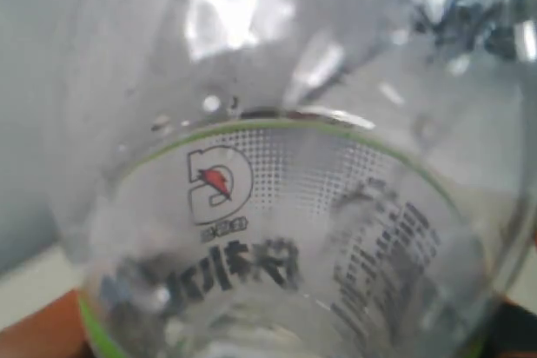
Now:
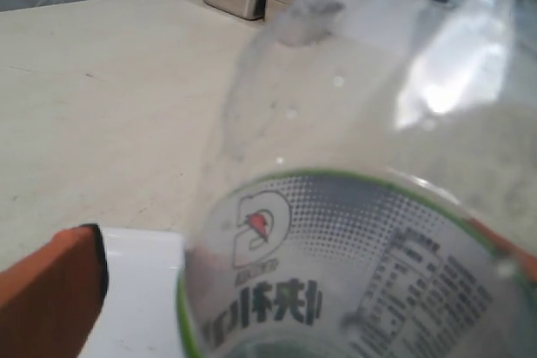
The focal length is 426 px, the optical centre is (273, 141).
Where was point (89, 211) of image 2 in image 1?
out of view
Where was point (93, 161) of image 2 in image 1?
out of view
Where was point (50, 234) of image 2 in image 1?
out of view
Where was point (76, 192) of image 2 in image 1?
out of view
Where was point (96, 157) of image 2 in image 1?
out of view
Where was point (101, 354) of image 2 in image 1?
out of view
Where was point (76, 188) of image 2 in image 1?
out of view
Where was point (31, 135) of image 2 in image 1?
out of view
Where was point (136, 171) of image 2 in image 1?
out of view
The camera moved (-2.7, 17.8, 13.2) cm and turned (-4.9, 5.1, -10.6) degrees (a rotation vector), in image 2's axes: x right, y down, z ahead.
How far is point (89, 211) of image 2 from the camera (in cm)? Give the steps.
Match in image 1: out of view, so can't triangulate
Depth ≈ 27.8 cm
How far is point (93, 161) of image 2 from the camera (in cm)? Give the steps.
Match in image 1: out of view, so can't triangulate
Depth ≈ 32.1 cm
